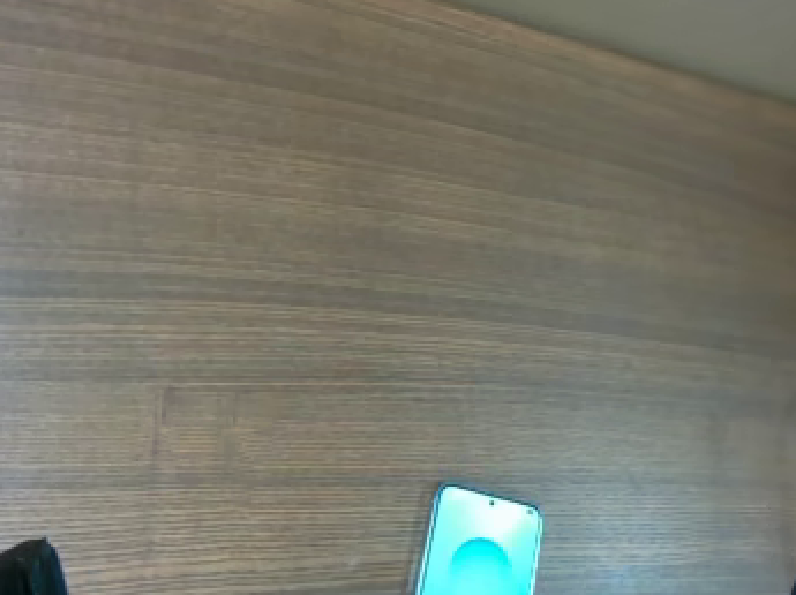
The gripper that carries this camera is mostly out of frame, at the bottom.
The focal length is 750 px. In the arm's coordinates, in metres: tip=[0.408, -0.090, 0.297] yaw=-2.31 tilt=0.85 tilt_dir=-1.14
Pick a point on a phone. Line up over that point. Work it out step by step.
Phone: pixel (476, 577)
Going straight down, the gripper lands at: (176, 558)
Error right in the picture ≈ 0.161 m
Error up in the picture ≈ -0.009 m
Picture right, in the arm's axes = (cos(yaw), sin(yaw)) = (cos(-2.31), sin(-2.31)) = (-0.674, -0.739)
Picture up, in the arm's axes = (-sin(yaw), cos(yaw)) = (0.739, -0.674)
Move = error right × picture right + error up × picture up = 0.161 × (-0.674, -0.739) + (-0.009) × (0.739, -0.674) = (-0.115, -0.113) m
New position = tip + move = (0.408, -0.090) + (-0.115, -0.113) = (0.293, -0.203) m
Length of the move = √((-0.115)² + (-0.113)²) = 0.161 m
Lined up already (within 0.02 m)? 0.161 ≥ 0.02, so no
